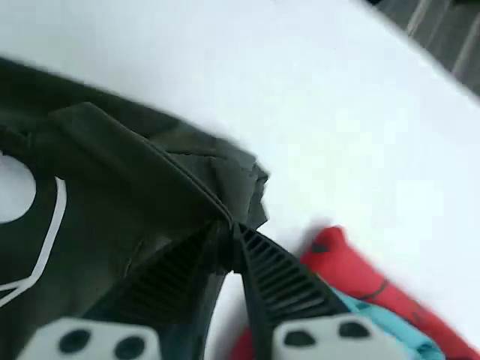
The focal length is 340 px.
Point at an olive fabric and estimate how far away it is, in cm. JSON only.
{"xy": [65, 127], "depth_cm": 18.7}
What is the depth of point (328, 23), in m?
0.254
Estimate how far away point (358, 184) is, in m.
0.248
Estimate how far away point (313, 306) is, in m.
0.087
